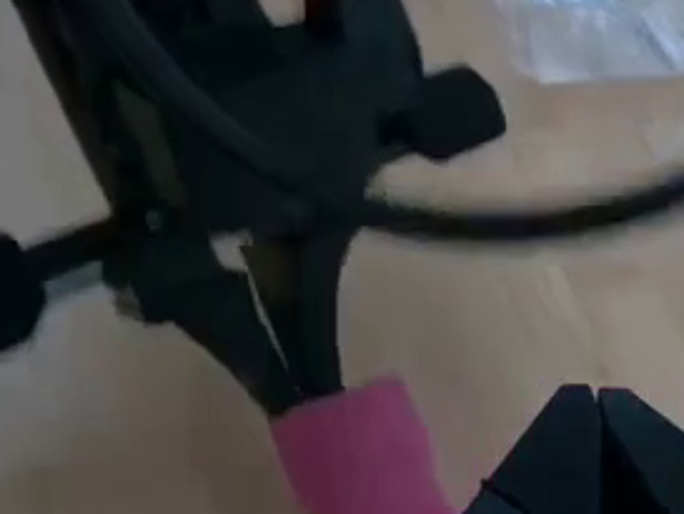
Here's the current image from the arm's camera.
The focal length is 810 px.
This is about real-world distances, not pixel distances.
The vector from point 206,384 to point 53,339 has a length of 58 mm.
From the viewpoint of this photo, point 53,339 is 332 mm away.
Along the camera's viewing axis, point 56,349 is 330 mm out.
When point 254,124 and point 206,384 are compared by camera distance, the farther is point 206,384.
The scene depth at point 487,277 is 370 mm.
